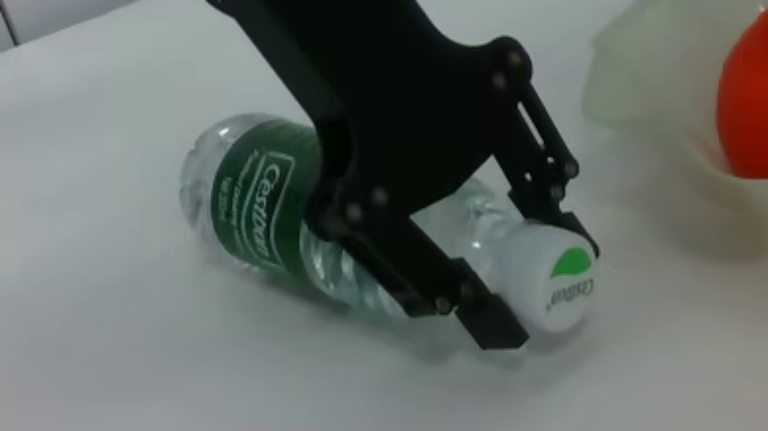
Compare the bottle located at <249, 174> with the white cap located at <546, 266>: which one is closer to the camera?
the white cap

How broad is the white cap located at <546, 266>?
approx. 0.031 m

